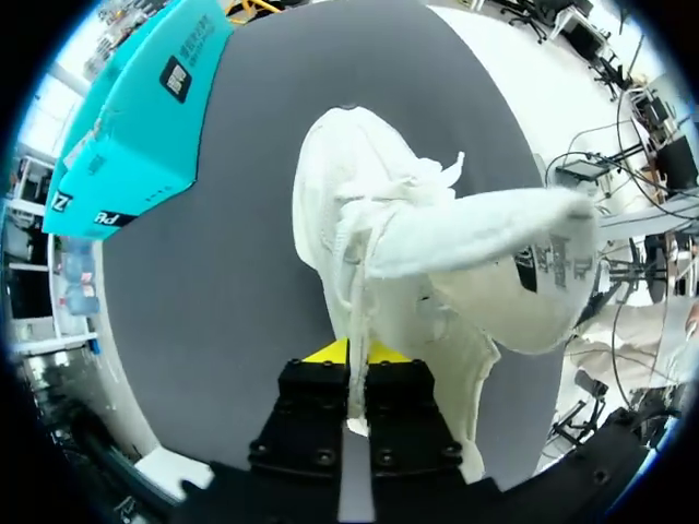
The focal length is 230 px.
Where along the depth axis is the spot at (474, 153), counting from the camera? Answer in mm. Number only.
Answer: 206
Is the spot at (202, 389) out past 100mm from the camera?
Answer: Yes.
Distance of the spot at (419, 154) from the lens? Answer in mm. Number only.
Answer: 207
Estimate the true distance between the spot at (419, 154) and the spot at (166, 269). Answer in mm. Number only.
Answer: 318
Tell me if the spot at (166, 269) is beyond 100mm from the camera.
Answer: Yes.
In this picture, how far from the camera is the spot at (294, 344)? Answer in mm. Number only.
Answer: 200
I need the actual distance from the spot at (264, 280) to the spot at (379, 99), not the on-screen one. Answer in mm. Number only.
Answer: 225
